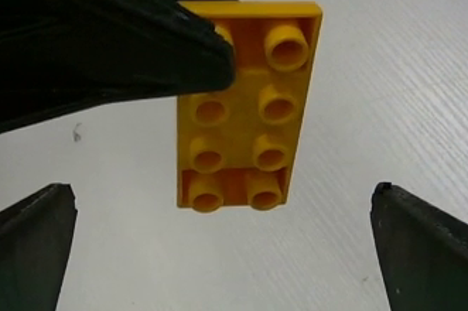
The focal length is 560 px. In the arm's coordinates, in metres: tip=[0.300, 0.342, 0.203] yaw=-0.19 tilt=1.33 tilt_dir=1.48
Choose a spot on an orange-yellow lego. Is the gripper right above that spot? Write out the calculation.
Orange-yellow lego: pixel (239, 133)
Spot straight below the gripper: (220, 195)
Error right in the picture ~ 0.011 m
Error up in the picture ~ 0.010 m
Picture right, in the arm's axes = (cos(yaw), sin(yaw)) = (cos(-0.19), sin(-0.19)) = (0.982, -0.189)
Picture up, in the arm's axes = (-sin(yaw), cos(yaw)) = (0.189, 0.982)
Move = error right * picture right + error up * picture up = 0.011 * (0.982, -0.189) + 0.010 * (0.189, 0.982) = (0.013, 0.008) m
Goal = tip + move = (0.300, 0.342) + (0.013, 0.008) = (0.313, 0.350) m
Length of the move = sqrt(0.013**2 + 0.008**2) = 0.015 m
Lined up (within 0.02 m)? 0.015 < 0.02, so yes
